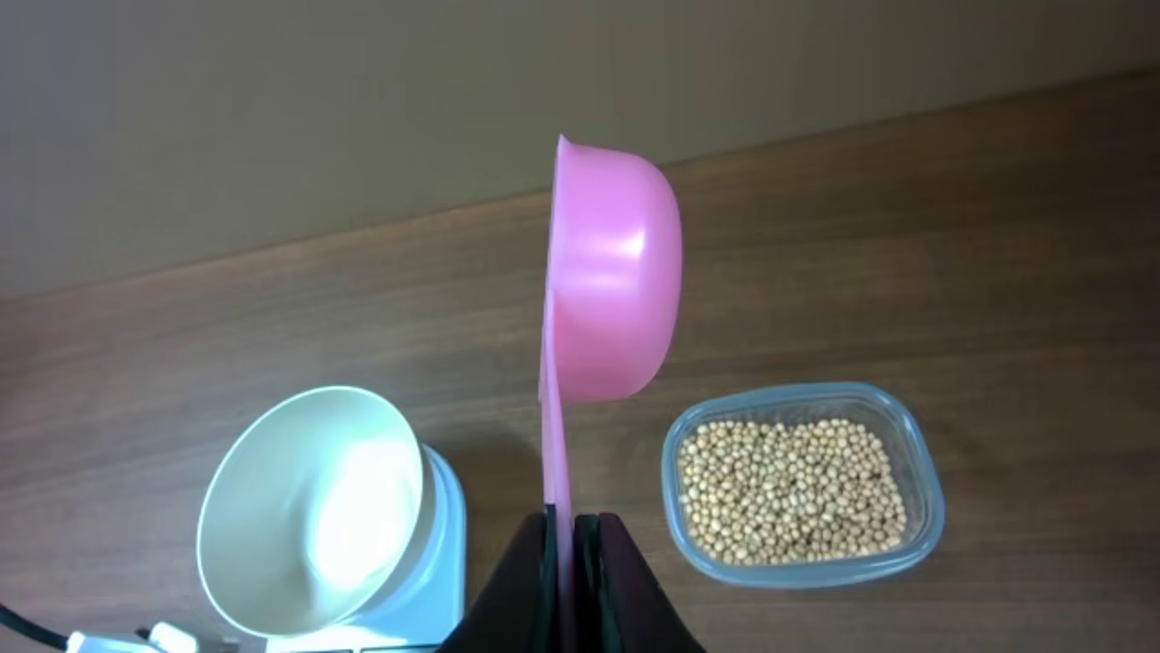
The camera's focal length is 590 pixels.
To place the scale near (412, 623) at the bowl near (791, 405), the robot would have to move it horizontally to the right in the image.
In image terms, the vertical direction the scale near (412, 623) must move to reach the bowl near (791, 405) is up.
